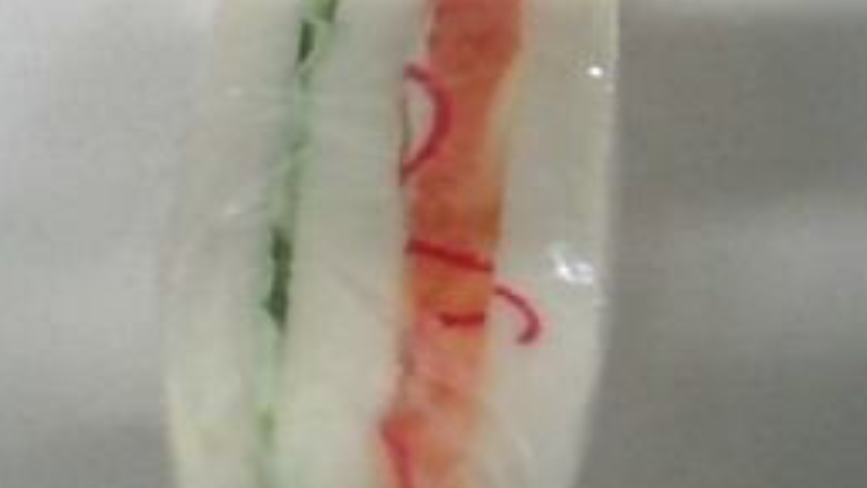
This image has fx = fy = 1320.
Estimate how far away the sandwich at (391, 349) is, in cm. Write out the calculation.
Actual span ≈ 4.7 cm
Endpoints: (164, 337), (601, 361)
Span in the image = √((601 - 164)² + (361 - 337)²) = 438 px
Distance = focal length · actual span / span in the image = 1320 · 4.7 / 438 = 14.2 cm
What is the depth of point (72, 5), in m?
0.207
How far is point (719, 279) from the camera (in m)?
0.208
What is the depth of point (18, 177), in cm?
21.5
